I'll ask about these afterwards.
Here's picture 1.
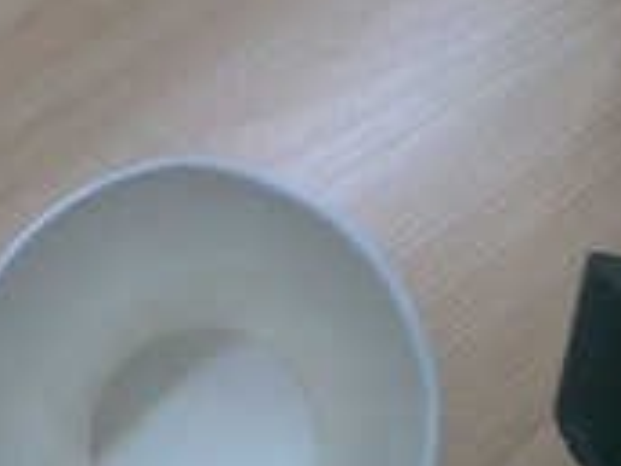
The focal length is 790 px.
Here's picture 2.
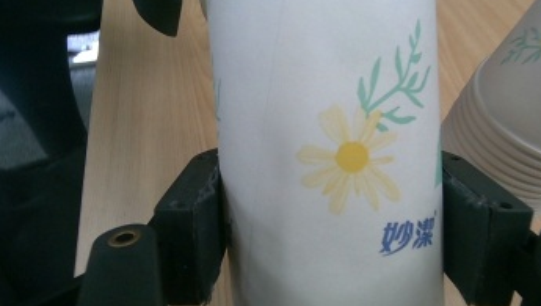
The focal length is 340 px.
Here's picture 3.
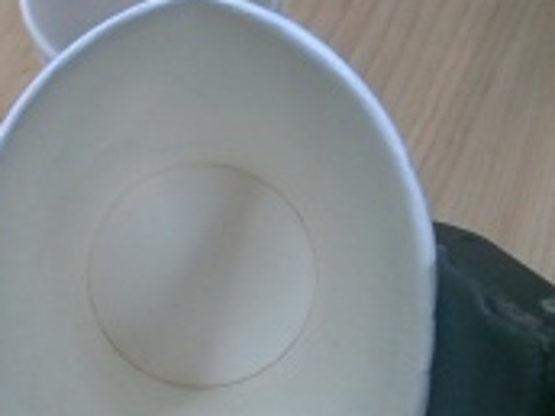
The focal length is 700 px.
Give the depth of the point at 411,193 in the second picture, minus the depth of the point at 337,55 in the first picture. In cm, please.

-14.9 centimetres

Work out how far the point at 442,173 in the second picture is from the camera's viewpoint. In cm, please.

roughly 8.4 centimetres

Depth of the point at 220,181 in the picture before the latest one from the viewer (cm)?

roughly 8.6 centimetres

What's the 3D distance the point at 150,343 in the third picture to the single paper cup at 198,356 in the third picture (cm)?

roughly 1.0 centimetres

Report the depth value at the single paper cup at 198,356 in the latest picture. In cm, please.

roughly 13.7 centimetres

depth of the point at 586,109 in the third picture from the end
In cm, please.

roughly 21.9 centimetres

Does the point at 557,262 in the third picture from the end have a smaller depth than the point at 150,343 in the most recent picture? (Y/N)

N

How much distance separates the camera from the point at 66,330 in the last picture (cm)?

roughly 12.0 centimetres

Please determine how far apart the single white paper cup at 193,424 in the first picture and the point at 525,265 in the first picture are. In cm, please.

roughly 9.0 centimetres

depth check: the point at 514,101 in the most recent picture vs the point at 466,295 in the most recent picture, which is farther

the point at 514,101 in the most recent picture

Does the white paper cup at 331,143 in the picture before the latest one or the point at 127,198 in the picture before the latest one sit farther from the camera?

the point at 127,198 in the picture before the latest one

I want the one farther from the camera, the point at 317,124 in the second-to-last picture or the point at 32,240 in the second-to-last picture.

the point at 32,240 in the second-to-last picture

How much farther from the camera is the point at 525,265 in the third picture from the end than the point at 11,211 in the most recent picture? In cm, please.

10.8 centimetres

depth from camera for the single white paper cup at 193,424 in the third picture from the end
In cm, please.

roughly 18.4 centimetres

